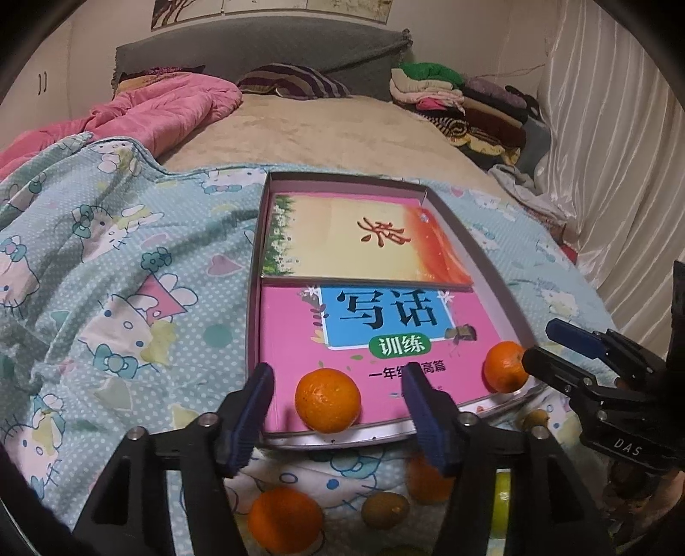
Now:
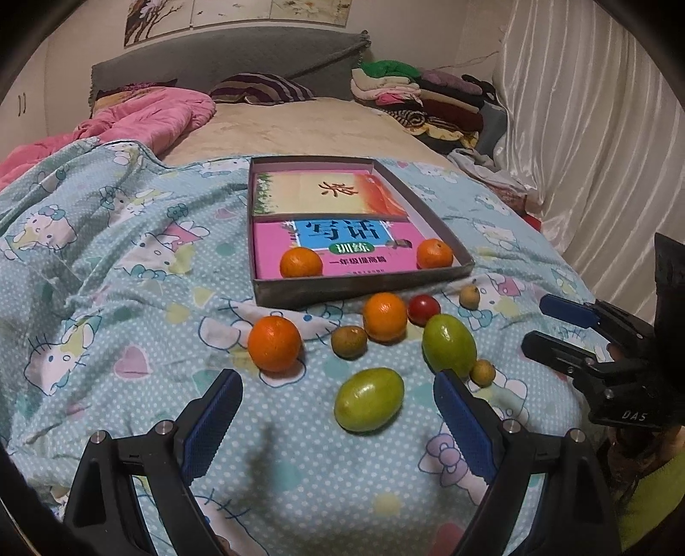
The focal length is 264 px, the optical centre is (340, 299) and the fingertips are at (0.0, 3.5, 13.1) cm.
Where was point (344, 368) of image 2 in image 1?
[374, 539]
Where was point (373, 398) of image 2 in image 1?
out of view
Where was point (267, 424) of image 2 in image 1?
out of view
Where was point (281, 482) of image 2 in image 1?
out of view
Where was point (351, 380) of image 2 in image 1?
out of view
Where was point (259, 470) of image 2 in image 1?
out of view
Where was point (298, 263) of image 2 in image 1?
[325, 404]
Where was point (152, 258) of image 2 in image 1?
[120, 336]
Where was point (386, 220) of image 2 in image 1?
[446, 289]
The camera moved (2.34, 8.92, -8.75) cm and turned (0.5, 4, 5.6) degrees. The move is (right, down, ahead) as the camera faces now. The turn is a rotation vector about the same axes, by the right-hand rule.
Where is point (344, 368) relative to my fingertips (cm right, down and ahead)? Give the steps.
In image 1: (374, 539)
Lens distortion: too large to triangulate
Depth ≈ 19.4 cm
Right of the camera = (x − centre x) × depth ÷ focal length = (344 − 340) × 19.4 ÷ 264 = 0.3 cm
Down from the camera = (y − centre y) × depth ÷ focal length = (368 − 299) × 19.4 ÷ 264 = 5.1 cm
From the fingertips = (right, down, depth) − fingertips = (0.3, 5.1, 19.4) − (0.0, 3.5, 13.1) = (0.3, 1.6, 6.3) cm
Between the fingers? no
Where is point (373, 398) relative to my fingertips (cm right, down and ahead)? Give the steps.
In image 1: out of view, so can't triangulate
Depth ≈ 15.6 cm
Right of the camera ≈ 2.0 cm
Down from the camera ≈ 6.2 cm
From the fingertips = (right, down, depth) − fingertips = (2.0, 6.2, 15.6) − (0.0, 3.5, 13.1) = (2.0, 2.7, 2.5) cm
Between the fingers? no
